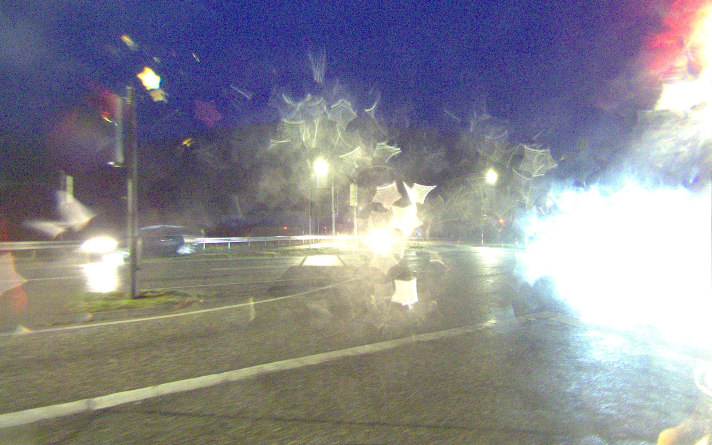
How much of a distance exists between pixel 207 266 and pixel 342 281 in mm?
5004

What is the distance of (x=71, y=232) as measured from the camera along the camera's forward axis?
17980mm

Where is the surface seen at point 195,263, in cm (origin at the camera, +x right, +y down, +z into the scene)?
(-531, 121, 1189)

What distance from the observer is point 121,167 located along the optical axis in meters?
6.46

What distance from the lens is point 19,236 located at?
17.2 metres

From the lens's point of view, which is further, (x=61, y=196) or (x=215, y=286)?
(x=61, y=196)

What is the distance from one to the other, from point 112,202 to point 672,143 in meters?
30.0

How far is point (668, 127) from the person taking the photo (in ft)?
54.7

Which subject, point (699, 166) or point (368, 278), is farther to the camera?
point (699, 166)

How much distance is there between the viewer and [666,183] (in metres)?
17.0

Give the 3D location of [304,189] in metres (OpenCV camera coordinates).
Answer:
(-2.96, -1.88, 19.77)

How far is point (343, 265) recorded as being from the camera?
38.9 ft

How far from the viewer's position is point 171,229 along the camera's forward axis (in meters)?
16.9

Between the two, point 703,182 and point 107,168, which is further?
point 703,182

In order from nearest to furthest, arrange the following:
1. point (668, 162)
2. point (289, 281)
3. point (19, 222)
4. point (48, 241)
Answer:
point (289, 281) → point (48, 241) → point (668, 162) → point (19, 222)

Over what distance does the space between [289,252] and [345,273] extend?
6.96m

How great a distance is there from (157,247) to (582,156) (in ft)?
74.9

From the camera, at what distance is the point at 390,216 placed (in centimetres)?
2579

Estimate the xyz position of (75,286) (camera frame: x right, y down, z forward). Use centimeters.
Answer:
(-607, 127, 783)

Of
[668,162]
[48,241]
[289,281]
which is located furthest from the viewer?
[668,162]

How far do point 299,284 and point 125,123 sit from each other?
4.47m

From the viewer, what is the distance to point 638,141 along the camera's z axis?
17.5m

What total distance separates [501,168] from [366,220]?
105 feet
